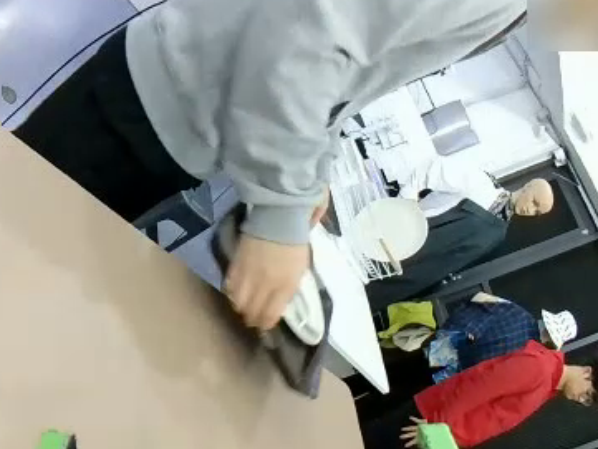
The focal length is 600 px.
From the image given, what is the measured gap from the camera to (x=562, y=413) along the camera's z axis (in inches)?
153.06

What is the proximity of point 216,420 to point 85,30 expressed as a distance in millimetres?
2136

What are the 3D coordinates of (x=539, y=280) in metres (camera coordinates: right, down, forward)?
(1.744, 0.379, 4.118)

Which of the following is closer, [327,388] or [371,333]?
[327,388]

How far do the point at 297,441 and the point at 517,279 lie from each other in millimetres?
3649

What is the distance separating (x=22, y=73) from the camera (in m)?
1.816

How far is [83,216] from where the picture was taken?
58.2 cm

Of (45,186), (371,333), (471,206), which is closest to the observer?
(45,186)

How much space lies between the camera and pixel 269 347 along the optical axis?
36.66 inches

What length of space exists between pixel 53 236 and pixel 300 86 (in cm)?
32.3

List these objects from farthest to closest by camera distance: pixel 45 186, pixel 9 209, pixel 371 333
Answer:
pixel 371 333, pixel 45 186, pixel 9 209

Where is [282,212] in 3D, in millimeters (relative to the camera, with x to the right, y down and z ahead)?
(-20, -14, 741)

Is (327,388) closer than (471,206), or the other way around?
(327,388)

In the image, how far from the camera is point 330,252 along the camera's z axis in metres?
1.706

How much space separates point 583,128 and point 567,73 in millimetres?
649

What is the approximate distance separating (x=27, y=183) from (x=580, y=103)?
13.432 ft

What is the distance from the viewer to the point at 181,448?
1.932 feet

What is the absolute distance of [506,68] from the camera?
406.0 centimetres

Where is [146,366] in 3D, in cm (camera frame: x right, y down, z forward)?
(-15.5, 14.5, 59.0)

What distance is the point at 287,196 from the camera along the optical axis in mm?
734

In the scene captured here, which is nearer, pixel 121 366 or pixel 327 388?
pixel 121 366

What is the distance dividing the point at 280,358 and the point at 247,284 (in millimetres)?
248

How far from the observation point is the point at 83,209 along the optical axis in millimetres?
588
